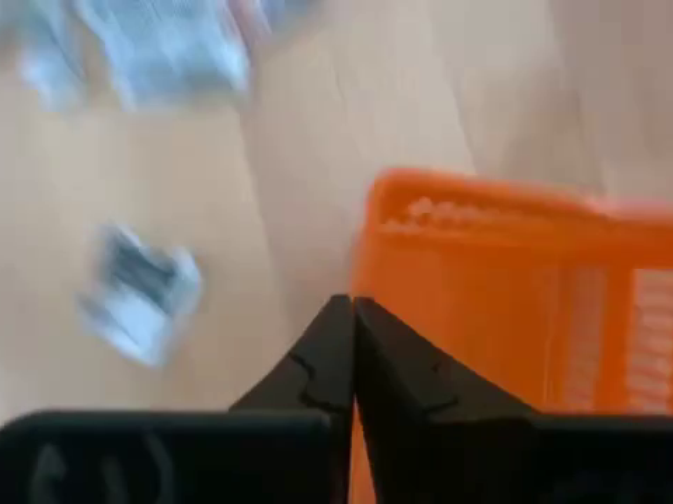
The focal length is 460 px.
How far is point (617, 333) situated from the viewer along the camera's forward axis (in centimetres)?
18.9

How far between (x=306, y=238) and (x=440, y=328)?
0.068m

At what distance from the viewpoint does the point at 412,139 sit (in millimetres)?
202

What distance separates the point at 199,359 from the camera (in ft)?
0.657

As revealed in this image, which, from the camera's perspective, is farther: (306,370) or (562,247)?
(562,247)

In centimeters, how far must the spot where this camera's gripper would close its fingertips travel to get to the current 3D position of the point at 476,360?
10.0

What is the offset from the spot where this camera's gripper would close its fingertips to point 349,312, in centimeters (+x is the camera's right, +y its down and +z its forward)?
(-0.1, -0.6, -1.4)

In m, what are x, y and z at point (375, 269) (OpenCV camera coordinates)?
(0.016, 0.007, 0.190)

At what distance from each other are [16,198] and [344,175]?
15.7 cm

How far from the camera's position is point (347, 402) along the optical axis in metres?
0.063

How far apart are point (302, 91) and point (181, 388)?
0.474 ft

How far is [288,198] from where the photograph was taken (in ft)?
0.667

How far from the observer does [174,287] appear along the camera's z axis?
0.203 metres

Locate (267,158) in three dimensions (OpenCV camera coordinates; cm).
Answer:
(-3.2, -4.2, 20.5)

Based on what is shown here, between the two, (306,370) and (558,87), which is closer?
(306,370)

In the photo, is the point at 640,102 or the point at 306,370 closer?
the point at 306,370

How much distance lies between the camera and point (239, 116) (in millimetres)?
207

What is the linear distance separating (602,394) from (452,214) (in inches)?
3.72

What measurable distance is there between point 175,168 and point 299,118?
0.061 meters

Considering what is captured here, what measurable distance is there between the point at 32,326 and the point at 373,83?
0.194 meters

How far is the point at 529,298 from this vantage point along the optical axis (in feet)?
0.634

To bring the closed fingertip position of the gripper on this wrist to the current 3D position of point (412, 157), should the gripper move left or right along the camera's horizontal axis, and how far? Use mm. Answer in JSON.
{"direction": "right", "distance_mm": 30}

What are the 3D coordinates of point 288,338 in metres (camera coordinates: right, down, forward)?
(-0.021, 0.038, 0.199)

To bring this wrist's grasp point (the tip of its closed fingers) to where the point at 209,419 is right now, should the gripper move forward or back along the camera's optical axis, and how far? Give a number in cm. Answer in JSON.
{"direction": "back", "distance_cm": 7.4}

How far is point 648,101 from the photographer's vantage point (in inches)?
7.76
